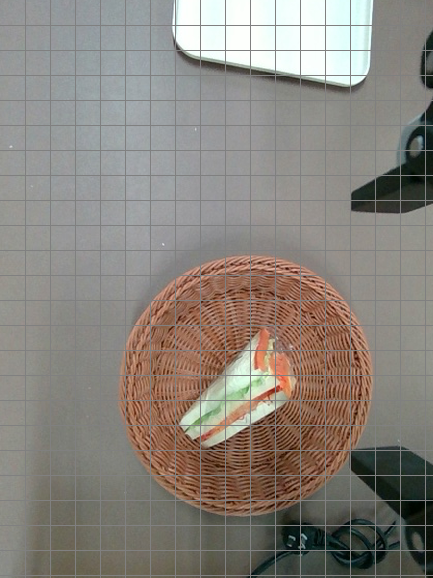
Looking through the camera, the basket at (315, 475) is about 46.0 cm away.
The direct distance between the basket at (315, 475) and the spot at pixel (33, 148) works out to 50.5 cm.
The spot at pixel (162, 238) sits 49.5 cm from the camera.
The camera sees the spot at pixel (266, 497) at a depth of 45.2 cm.
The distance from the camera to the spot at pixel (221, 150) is 51.1 cm.
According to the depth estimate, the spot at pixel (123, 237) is 48.8 cm from the camera.
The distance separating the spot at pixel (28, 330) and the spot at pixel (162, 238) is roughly 18.9 cm.
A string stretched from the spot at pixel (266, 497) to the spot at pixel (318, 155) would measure 43.2 cm.
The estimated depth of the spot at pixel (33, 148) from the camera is 47.6 cm.
